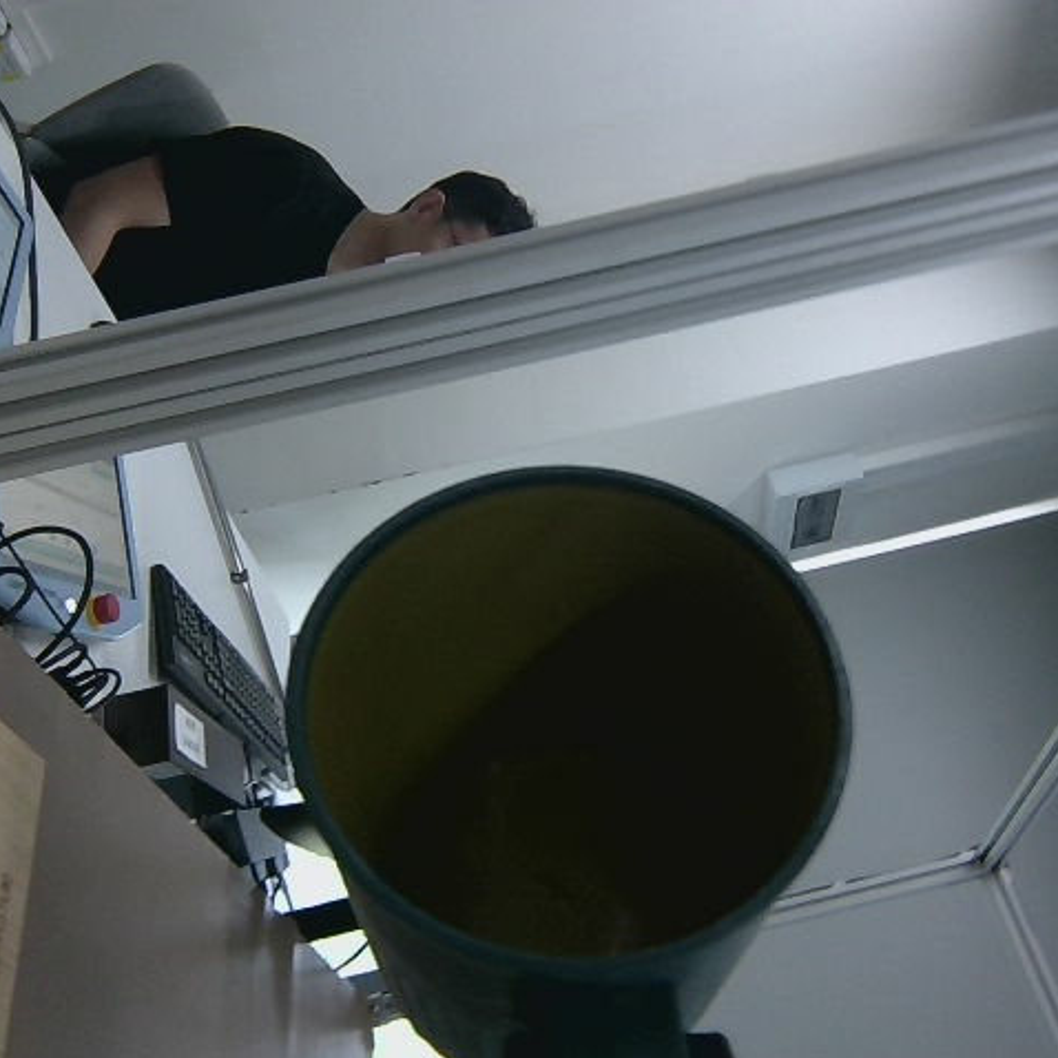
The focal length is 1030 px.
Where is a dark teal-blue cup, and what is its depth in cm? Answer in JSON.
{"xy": [547, 806], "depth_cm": 19.9}
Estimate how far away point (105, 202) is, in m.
1.516
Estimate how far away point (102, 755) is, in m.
0.770
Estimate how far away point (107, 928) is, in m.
0.721
